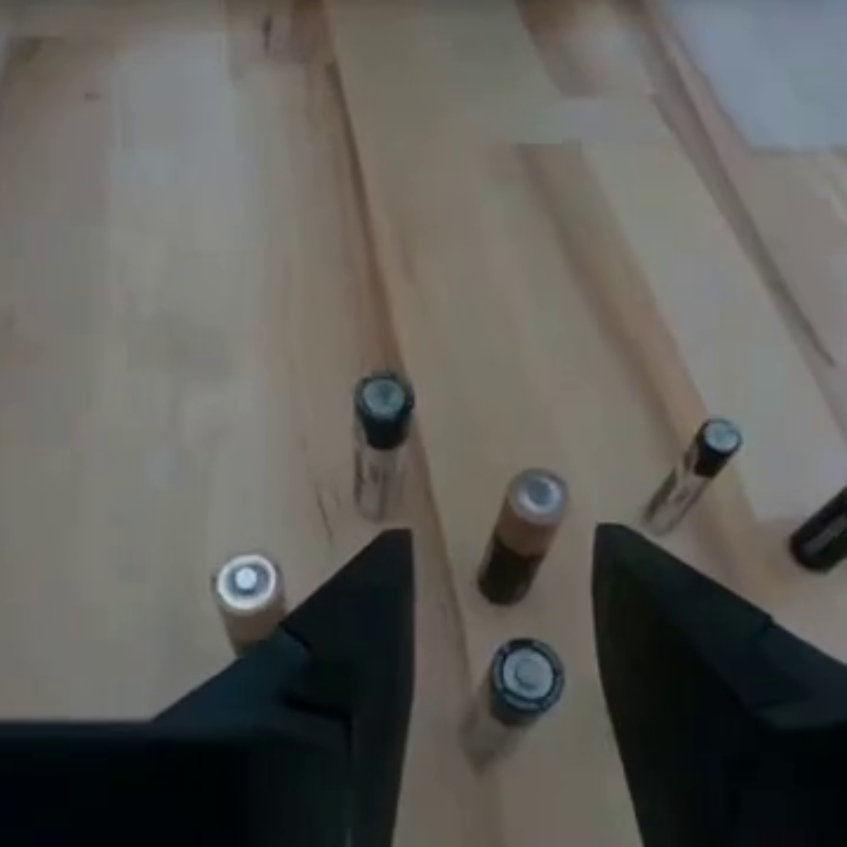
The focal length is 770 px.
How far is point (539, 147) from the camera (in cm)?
30.8
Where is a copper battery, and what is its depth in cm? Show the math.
Location: (250, 579)
Edge pixels: (218, 611), (283, 588)
Span in the image = √((283 − 218)² + (611 − 588)²) = 69 px
True span ≈ 1.3 cm
Distance from the camera = focal length × true span / span in the image = 770 × 1.3 / 69 = 14.5 cm
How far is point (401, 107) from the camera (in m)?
0.32
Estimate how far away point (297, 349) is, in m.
0.24
